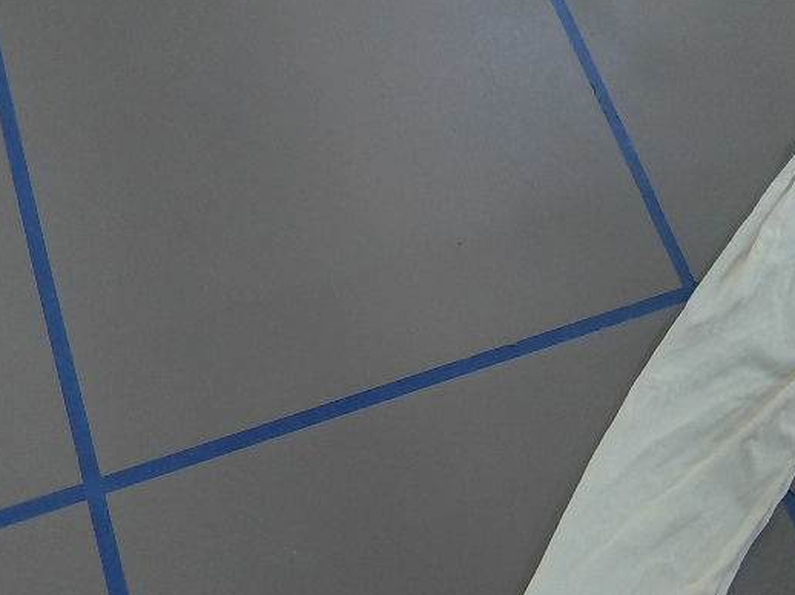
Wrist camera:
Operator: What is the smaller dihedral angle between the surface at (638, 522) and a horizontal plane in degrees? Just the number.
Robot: 1
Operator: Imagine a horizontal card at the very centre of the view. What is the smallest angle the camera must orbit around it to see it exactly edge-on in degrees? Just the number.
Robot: 71
